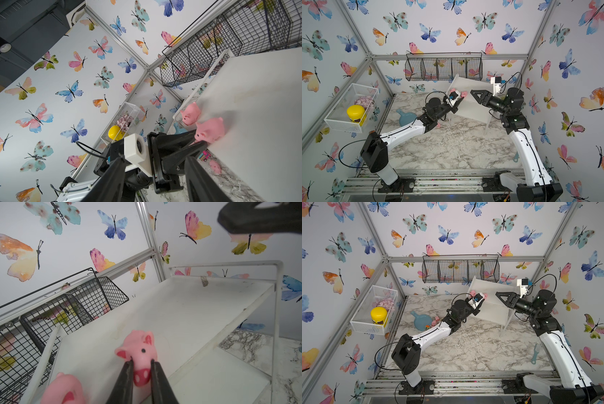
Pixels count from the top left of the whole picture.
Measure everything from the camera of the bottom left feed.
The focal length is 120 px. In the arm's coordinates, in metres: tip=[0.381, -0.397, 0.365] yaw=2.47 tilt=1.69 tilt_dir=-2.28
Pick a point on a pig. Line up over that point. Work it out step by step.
Pig: at (139, 348)
Going straight down, the gripper lands at: (140, 366)
Offset right in the picture ≈ 0.003 m
Offset up in the picture ≈ 0.005 m
Picture right, in the arm's axes = (cos(yaw), sin(yaw)) = (cos(2.47), sin(2.47)) = (-0.783, 0.622)
Picture up, in the arm's axes = (-sin(yaw), cos(yaw)) = (-0.622, -0.783)
Move = offset right * picture right + offset up * picture up = 0.003 * (-0.783, 0.622) + 0.005 * (-0.622, -0.783) = (-0.005, -0.002) m
New position = tip + move = (0.381, -0.397) + (-0.005, -0.002) = (0.376, -0.399) m
Length of the move = sqrt((-0.005)^2 + (-0.002)^2) = 0.005 m
Already lined up (within 0.02 m)? 0.005 < 0.02, so yes
